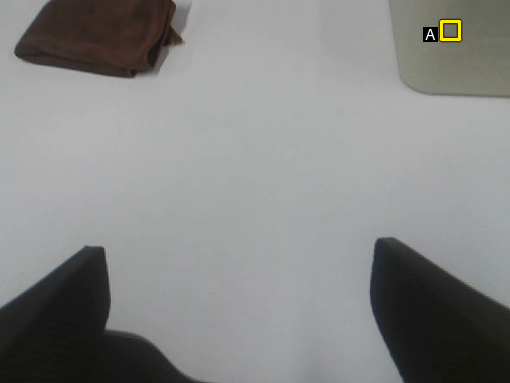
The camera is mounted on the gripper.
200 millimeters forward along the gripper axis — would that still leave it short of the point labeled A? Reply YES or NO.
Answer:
YES
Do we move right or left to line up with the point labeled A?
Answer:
Right
